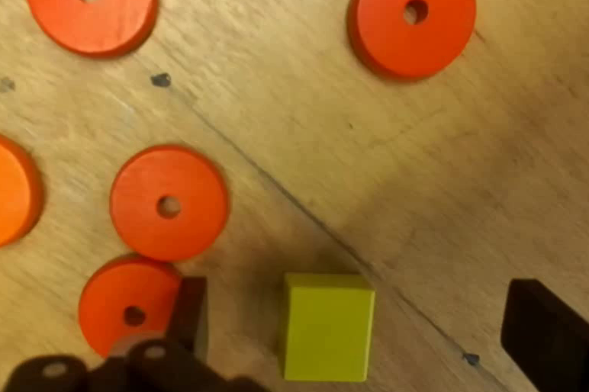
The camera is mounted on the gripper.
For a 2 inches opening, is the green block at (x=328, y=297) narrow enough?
yes

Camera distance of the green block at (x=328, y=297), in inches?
6.9 inches

